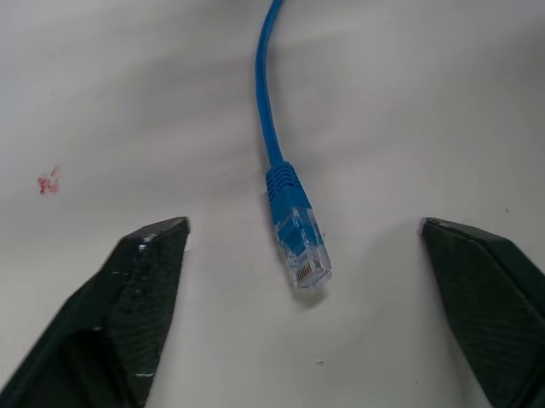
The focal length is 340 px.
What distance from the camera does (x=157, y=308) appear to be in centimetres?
7.7

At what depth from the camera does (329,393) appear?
0.082 m

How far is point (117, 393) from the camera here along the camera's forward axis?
62 mm

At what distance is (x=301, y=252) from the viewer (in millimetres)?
93

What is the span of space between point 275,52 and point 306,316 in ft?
0.348

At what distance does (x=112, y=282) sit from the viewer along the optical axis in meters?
0.063

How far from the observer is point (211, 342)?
90 millimetres

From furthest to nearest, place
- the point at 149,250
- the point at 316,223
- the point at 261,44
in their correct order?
the point at 261,44 → the point at 316,223 → the point at 149,250

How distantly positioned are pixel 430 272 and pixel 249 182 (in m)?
0.062

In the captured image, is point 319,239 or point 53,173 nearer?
point 319,239

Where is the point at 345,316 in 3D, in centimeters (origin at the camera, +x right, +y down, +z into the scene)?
(2.0, 3.0, 9.1)

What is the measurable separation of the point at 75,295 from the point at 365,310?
0.230 ft

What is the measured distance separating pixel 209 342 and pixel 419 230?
69 millimetres

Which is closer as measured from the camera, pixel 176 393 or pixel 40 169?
pixel 176 393

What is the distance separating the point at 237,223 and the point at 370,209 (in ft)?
0.137

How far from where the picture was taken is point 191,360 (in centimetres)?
8.8

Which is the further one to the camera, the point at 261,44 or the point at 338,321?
the point at 261,44

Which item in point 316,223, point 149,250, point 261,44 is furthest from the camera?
point 261,44

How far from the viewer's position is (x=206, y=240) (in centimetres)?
10.5

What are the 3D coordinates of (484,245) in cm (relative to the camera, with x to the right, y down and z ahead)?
(4.6, 0.9, 7.3)

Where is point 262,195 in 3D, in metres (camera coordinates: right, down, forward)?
(-0.003, -0.003, 0.110)

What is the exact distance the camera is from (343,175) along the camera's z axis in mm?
110
